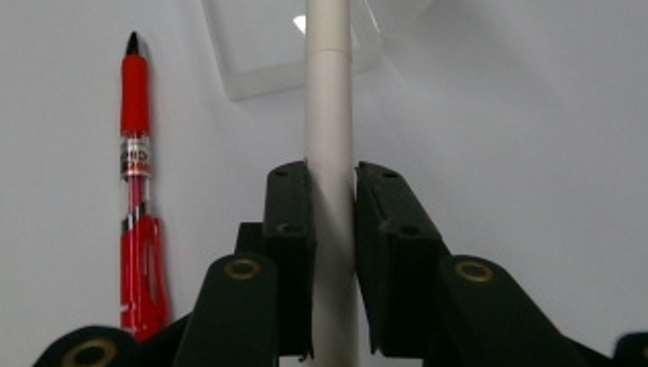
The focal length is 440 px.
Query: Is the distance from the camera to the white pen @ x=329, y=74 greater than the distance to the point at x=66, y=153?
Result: no
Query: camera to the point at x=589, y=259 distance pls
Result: 0.184 meters
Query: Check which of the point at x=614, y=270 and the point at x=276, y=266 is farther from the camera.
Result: the point at x=614, y=270
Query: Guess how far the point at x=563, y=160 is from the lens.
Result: 0.199 meters
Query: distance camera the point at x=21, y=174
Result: 0.173 meters
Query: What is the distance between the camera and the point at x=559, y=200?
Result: 0.192 meters
